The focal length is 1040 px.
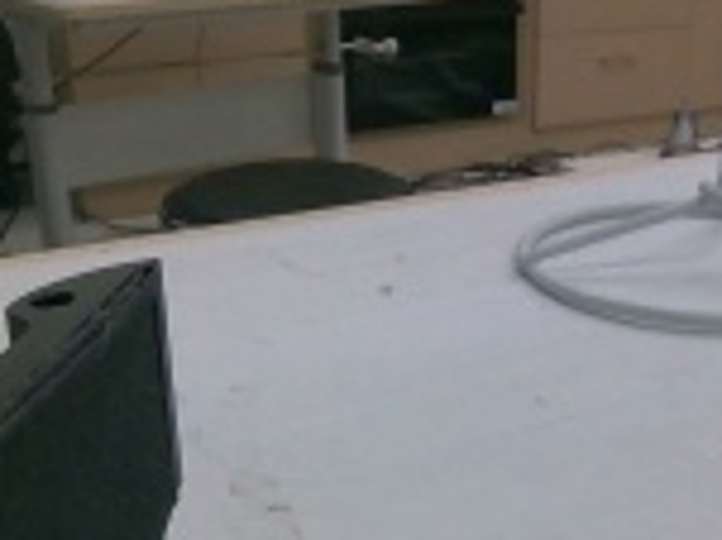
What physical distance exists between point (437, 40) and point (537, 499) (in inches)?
87.71

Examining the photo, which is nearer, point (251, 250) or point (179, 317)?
point (179, 317)

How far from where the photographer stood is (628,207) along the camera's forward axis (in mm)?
453

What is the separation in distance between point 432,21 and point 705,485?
221.8 cm

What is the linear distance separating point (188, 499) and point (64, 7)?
123.6 cm

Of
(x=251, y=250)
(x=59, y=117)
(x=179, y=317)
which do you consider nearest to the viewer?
(x=179, y=317)

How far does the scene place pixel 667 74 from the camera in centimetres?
266.7

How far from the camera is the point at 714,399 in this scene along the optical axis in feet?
0.951

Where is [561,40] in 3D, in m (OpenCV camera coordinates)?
(0.499, -0.565, 2.521)

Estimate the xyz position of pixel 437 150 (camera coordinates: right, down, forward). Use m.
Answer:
(0.187, -0.283, 2.461)

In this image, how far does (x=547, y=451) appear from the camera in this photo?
26.7 cm

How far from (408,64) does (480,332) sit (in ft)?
6.897

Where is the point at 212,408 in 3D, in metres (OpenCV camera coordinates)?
(-0.041, 0.039, 0.300)

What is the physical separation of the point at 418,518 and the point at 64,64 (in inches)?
93.02

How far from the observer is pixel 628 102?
264.9cm

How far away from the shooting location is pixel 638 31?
259.6 centimetres

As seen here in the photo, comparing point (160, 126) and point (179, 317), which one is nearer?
point (179, 317)

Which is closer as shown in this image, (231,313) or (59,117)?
(231,313)

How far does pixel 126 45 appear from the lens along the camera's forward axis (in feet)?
8.078

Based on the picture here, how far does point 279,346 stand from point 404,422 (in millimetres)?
66

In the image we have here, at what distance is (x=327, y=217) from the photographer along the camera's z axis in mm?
468

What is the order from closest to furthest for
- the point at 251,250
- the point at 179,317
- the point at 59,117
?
1. the point at 179,317
2. the point at 251,250
3. the point at 59,117

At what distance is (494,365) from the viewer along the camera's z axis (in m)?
0.318
